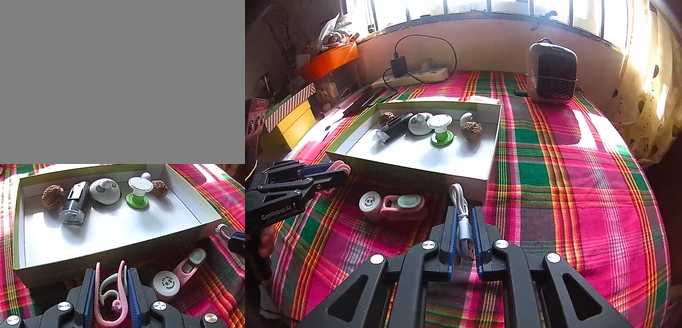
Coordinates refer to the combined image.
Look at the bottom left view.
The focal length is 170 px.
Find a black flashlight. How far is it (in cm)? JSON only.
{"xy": [74, 204], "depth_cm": 19.6}
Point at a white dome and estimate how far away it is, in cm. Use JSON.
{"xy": [105, 192], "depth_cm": 22.5}
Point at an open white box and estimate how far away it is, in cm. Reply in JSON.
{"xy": [18, 222], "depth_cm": 16.4}
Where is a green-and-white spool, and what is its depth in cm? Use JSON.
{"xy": [138, 193], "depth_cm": 22.5}
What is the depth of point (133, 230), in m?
0.207
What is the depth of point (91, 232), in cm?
19.9
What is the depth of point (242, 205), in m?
0.289
